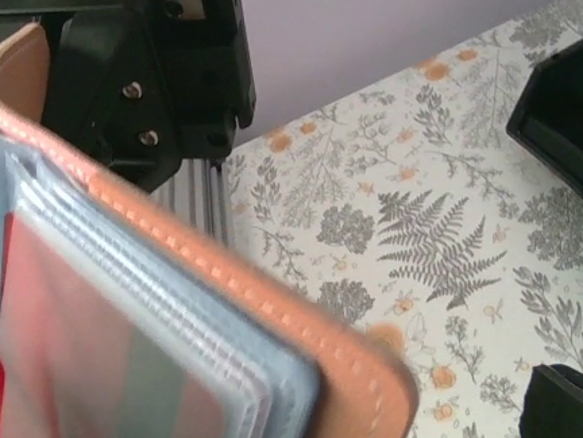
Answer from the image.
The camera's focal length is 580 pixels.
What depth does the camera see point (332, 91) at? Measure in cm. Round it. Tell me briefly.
About 77cm from the camera.
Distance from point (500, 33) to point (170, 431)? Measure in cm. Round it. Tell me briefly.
Best guess: 71cm.
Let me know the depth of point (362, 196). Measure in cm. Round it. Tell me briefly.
The depth is 61cm.
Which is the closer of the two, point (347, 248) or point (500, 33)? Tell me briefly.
Point (347, 248) is in front.
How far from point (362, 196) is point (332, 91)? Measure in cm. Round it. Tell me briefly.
Roughly 21cm.
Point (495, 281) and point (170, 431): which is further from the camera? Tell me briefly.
Point (495, 281) is deeper.
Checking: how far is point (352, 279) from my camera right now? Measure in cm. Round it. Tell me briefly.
Roughly 55cm from the viewpoint.
